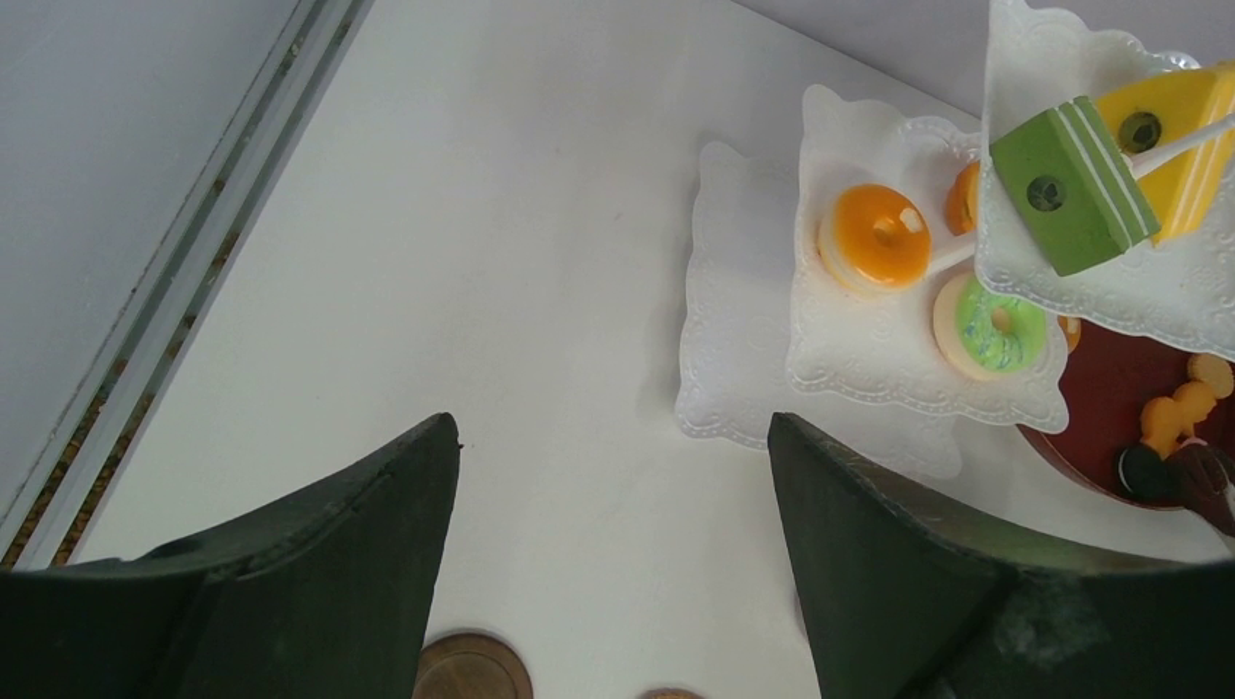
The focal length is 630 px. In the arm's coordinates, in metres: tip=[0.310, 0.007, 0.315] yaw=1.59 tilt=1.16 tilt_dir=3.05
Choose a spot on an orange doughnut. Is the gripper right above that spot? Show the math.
Orange doughnut: pixel (873, 243)
Spot straight below the gripper: (514, 488)
Gap right in the image ≈ 0.187 m
Gap up in the image ≈ 0.129 m
Image right, in the arm's axes = (cos(yaw), sin(yaw)) = (cos(1.59), sin(1.59)) = (-0.019, 1.000)
Image up, in the arm's axes = (-sin(yaw), cos(yaw)) = (-1.000, -0.019)
Move = gap right × image right + gap up × image up = 0.187 × (-0.019, 1.000) + 0.129 × (-1.000, -0.019) = (-0.133, 0.185) m
Goal = tip + move = (0.310, 0.007) + (-0.133, 0.185) = (0.177, 0.192) m
Length of the move = √((-0.133)² + 0.185²) = 0.228 m
Lined up (within 0.02 m)? 0.228 ≥ 0.02, so no
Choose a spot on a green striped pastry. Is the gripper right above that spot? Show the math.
Green striped pastry: pixel (1074, 192)
Spot straight below the gripper: (514, 488)
Gap right in the image ≈ 0.196 m
Gap up in the image ≈ 0.102 m
Image right, in the arm's axes = (cos(yaw), sin(yaw)) = (cos(1.59), sin(1.59)) = (-0.019, 1.000)
Image up, in the arm's axes = (-sin(yaw), cos(yaw)) = (-1.000, -0.019)
Move = gap right × image right + gap up × image up = 0.196 × (-0.019, 1.000) + 0.102 × (-1.000, -0.019) = (-0.106, 0.194) m
Goal = tip + move = (0.310, 0.007) + (-0.106, 0.194) = (0.204, 0.201) m
Length of the move = √((-0.106)² + 0.194²) = 0.221 m
Lined up (within 0.02 m)? 0.221 ≥ 0.02, so no
